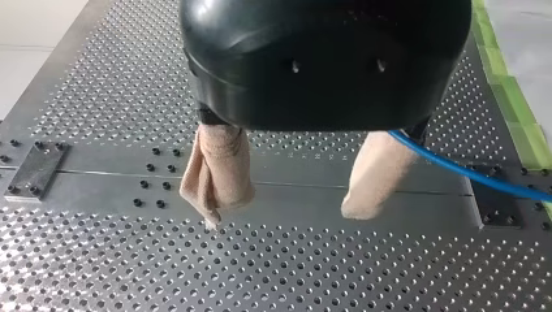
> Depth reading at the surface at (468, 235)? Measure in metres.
0.499 m.
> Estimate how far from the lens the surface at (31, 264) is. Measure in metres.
0.469 m.
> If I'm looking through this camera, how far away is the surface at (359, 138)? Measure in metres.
0.601 m.
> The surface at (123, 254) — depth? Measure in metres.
0.479 m.
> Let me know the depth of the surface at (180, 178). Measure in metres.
0.549 m.
